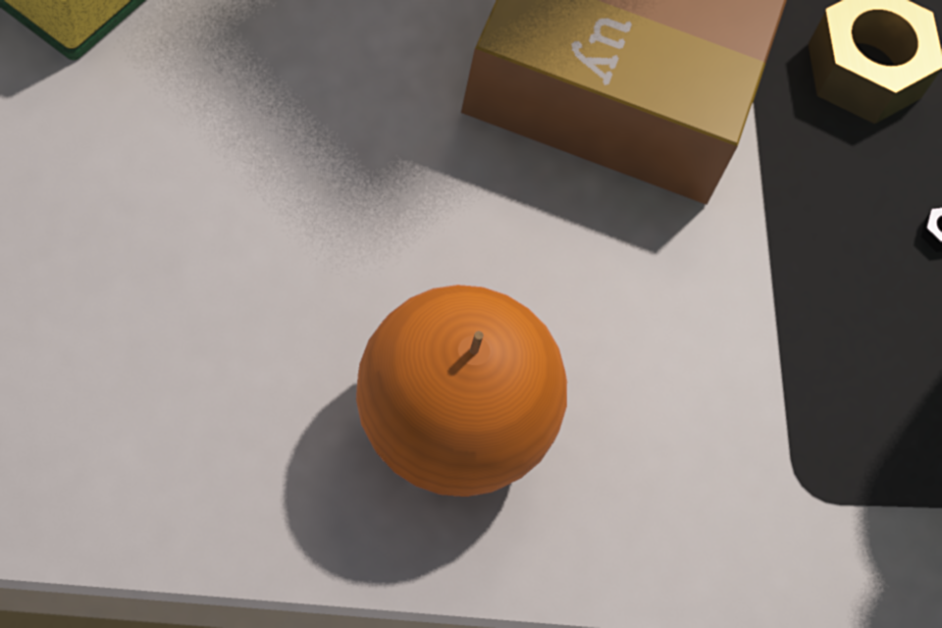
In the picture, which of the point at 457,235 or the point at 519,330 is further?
the point at 457,235

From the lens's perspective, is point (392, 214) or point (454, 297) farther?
point (392, 214)

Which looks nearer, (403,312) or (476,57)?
(403,312)

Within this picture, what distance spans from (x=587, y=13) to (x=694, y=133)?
0.175 ft

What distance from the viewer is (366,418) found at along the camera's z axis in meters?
0.442

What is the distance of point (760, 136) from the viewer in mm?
539

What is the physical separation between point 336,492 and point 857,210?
203 millimetres

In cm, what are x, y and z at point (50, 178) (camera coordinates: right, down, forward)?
(-13.4, -4.3, 49.9)

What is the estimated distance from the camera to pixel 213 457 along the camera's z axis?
1.528 ft

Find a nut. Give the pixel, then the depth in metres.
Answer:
(863,77), 0.531 metres

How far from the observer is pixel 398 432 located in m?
0.432

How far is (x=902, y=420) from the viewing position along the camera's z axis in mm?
499

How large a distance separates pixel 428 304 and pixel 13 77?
173 millimetres

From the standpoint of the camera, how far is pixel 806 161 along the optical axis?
537mm

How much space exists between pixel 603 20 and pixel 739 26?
0.148 feet

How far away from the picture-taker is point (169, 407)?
1.545 ft

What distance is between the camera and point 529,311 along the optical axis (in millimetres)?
449

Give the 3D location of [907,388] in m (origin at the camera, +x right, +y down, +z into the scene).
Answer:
(0.140, 0.024, 0.504)
